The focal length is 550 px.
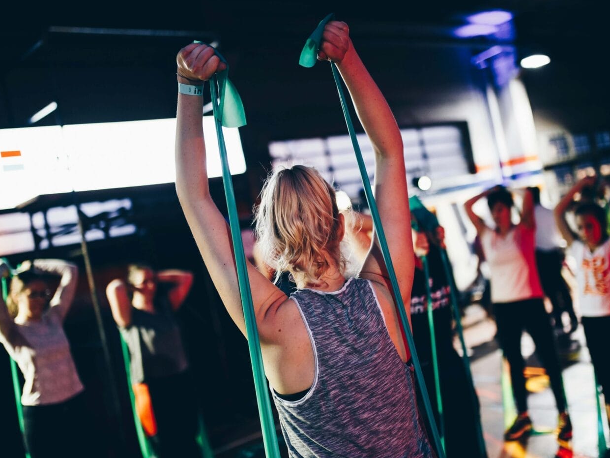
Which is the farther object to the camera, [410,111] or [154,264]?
[410,111]

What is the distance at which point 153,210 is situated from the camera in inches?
198

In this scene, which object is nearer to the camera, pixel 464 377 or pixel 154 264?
pixel 464 377

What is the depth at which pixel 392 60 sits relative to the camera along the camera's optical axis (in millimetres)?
8312

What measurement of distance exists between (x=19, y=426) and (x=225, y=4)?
4519mm

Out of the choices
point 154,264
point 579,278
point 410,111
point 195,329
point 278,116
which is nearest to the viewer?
point 579,278

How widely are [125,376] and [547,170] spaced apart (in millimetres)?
8031

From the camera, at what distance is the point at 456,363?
266 centimetres

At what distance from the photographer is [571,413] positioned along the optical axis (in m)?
4.02

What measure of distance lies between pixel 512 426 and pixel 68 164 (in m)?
3.47

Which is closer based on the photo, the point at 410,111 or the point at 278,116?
the point at 278,116

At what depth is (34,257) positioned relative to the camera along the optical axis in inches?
178

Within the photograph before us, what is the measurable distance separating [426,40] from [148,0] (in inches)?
128

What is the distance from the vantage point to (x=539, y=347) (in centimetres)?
354

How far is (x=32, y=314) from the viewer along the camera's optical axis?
318 cm

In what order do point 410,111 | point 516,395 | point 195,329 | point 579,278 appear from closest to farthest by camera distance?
point 579,278 < point 516,395 < point 195,329 < point 410,111

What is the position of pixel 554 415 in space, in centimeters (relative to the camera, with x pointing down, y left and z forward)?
(136, -182, 400)

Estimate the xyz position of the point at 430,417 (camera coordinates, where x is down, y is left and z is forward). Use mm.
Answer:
(348, -232, 1010)

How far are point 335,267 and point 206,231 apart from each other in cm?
27

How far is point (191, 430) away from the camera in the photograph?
3.79m

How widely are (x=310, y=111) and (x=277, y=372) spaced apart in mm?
6644

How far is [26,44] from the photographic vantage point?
17.1ft

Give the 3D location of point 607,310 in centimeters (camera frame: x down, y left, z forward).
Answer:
(43, -162, 294)
